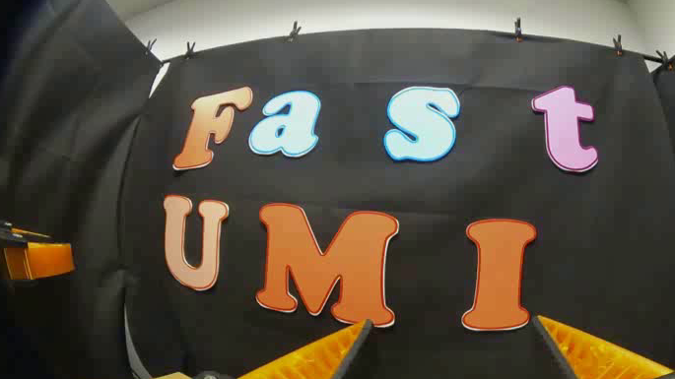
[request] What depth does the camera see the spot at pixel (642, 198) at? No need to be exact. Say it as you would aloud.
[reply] four hundred sixty millimetres
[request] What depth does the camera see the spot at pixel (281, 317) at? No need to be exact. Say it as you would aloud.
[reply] six hundred eighty-four millimetres
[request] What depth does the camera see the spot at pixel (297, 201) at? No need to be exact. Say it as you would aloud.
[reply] seven hundred twenty-seven millimetres
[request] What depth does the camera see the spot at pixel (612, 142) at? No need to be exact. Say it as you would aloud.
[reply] five hundred eighteen millimetres
